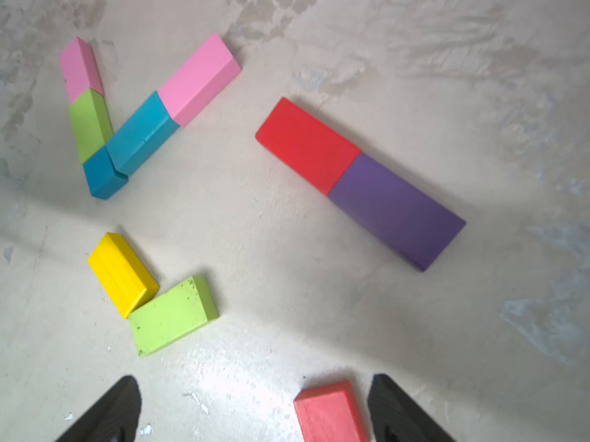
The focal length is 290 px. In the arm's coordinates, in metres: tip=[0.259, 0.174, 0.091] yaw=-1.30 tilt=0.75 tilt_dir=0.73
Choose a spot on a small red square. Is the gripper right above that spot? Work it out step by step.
Small red square: at (331, 424)
Where the gripper would land: (309, 351)
Offset right in the picture ≈ 0.013 m
Offset up in the picture ≈ -0.031 m
Picture right, in the arm's axes = (cos(yaw), sin(yaw)) = (cos(-1.30), sin(-1.30)) = (0.267, -0.964)
Picture up, in the arm's axes = (-sin(yaw), cos(yaw)) = (0.964, 0.267)
Move = offset right × picture right + offset up × picture up = 0.013 × (0.267, -0.964) + (-0.031) × (0.964, 0.267) = (-0.026, -0.021) m
Goal = tip + move = (0.259, 0.174) + (-0.026, -0.021) = (0.233, 0.153) m
Distance to move = √((-0.026)² + (-0.021)²) = 0.033 m
Lined up (within 0.02 m)? 0.033 ≥ 0.02, so no
